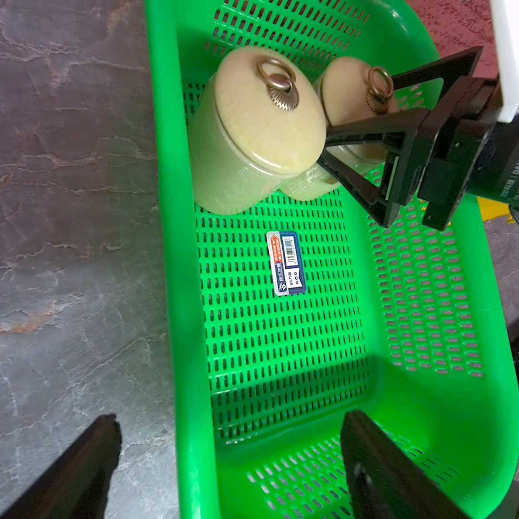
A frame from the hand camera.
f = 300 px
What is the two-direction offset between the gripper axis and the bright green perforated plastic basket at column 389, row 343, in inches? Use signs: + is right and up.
[6.2, -4.4]

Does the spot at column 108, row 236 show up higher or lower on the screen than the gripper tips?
higher

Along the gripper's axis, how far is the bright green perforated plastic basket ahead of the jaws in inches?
6.4

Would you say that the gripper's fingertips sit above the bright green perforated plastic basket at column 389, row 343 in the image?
no

